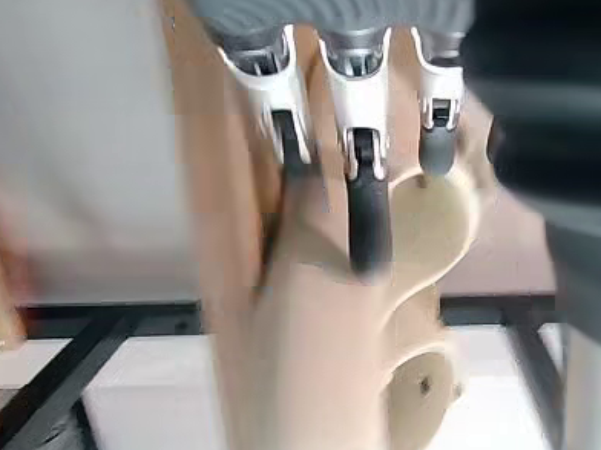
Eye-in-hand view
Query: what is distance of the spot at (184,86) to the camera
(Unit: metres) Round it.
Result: I'd say 0.10 m.
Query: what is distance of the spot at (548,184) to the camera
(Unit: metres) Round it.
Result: I'd say 0.06 m.
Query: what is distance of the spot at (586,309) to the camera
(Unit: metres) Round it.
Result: I'd say 0.06 m.
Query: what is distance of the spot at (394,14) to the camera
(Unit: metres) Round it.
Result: I'd say 0.07 m.
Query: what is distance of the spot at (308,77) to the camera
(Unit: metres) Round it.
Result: I'd say 0.14 m.
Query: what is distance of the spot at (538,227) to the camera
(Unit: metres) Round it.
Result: I'd say 0.37 m.
